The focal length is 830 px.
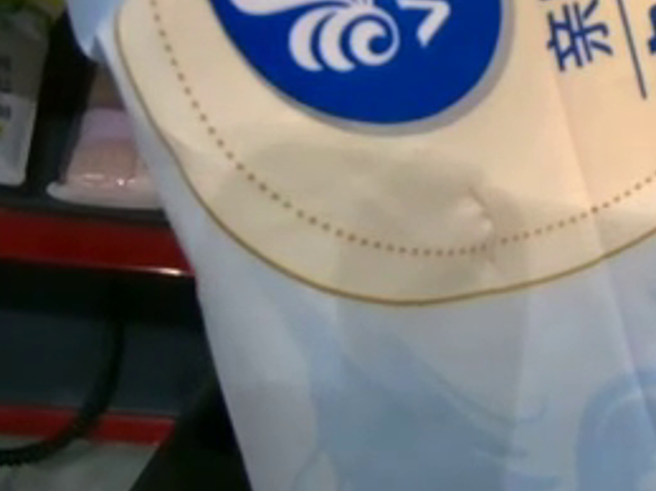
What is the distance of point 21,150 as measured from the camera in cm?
72.4

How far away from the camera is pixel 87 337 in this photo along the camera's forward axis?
1094 mm

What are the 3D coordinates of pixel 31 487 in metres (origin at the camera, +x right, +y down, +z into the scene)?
(-0.346, 0.292, 1.087)

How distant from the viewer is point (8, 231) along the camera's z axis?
2.365 feet

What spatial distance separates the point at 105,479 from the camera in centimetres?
109.0

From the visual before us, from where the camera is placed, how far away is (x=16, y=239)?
722 millimetres

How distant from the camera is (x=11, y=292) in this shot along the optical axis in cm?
111.7

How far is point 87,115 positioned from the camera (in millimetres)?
756

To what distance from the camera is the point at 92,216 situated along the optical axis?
2.335 feet

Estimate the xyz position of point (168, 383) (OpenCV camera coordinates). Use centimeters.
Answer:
(-18.7, 16.9, 107.1)

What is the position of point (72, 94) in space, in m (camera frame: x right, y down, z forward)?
(-0.215, -0.130, 0.774)

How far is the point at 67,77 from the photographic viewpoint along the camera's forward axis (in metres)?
0.78
